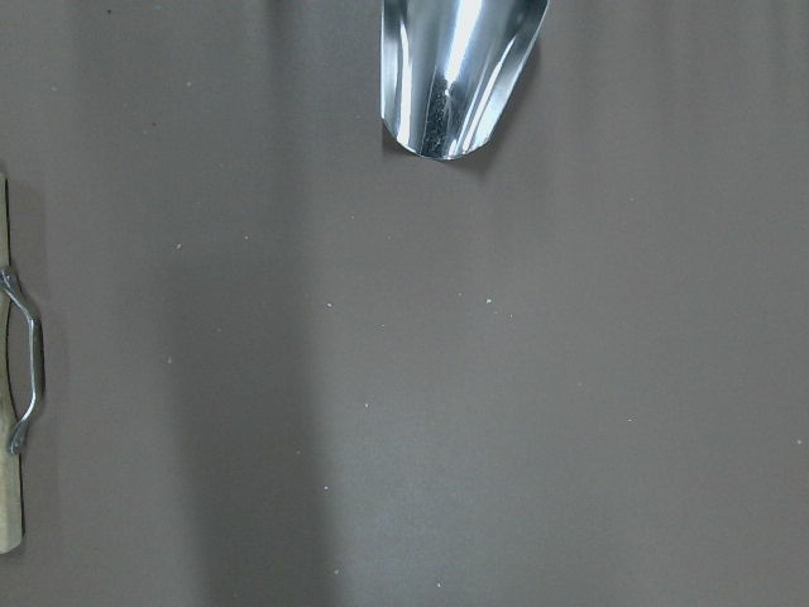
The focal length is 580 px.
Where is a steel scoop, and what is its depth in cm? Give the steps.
Position in the image: (453, 53)
Edges: (381, 79), (516, 79)
Apparent size = 516 - 381 = 135 px
Physical size ≈ 8.2 cm
Distance = focal length × physical size / apparent size = 580 × 8.2 / 135 = 35.2 cm
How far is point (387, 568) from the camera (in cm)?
38.5
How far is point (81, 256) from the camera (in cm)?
37.3
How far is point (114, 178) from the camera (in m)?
0.37
